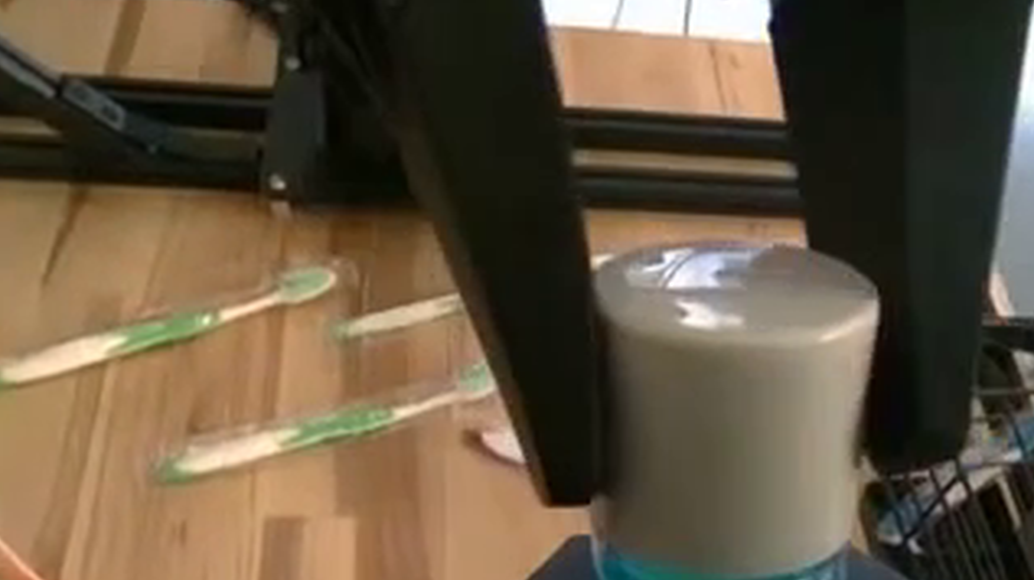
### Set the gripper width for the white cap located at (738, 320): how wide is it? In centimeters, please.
Approx. 1.8 centimeters.

